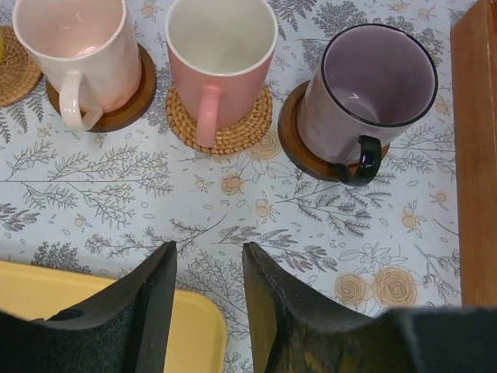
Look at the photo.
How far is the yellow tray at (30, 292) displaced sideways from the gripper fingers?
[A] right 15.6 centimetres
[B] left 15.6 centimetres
B
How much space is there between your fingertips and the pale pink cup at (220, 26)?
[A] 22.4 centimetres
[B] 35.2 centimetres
A
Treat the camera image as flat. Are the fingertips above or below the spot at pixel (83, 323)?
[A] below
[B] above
B
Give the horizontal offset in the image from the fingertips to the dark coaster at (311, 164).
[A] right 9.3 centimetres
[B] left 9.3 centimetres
A
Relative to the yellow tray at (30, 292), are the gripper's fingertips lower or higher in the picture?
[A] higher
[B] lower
A
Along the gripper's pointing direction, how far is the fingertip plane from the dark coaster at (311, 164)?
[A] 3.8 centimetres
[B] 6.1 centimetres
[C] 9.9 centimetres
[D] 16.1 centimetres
D
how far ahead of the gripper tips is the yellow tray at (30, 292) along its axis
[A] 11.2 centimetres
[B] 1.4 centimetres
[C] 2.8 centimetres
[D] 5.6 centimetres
D
